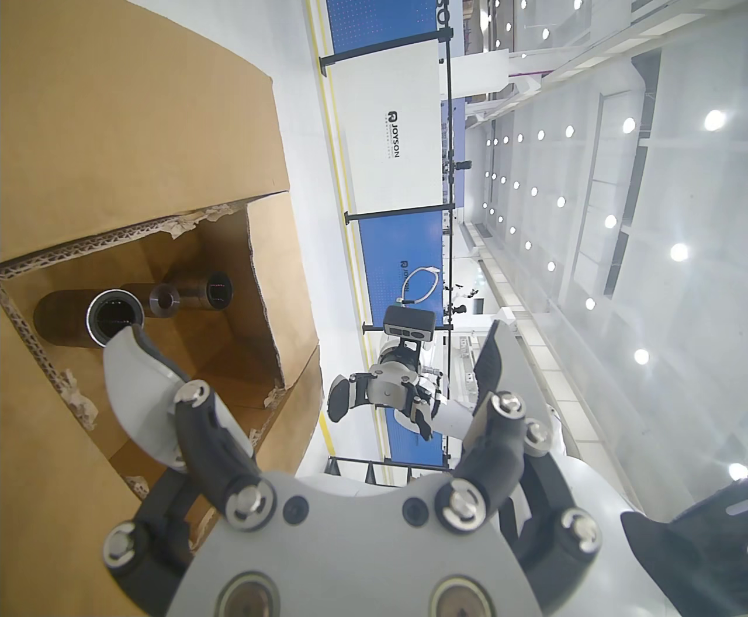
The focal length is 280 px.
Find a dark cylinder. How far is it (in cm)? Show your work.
Position in the image: (208, 292)
Endpoints: (199, 272), (199, 308)
Size in pixels = 308 − 272 = 36 px
Actual size ≈ 4.4 cm
Depth = focal length × actual size ÷ size in pixels = 280 × 4.4 ÷ 36 = 34.2 cm
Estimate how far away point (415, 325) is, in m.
0.36
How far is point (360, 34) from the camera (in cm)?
223.7
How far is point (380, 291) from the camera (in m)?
3.48
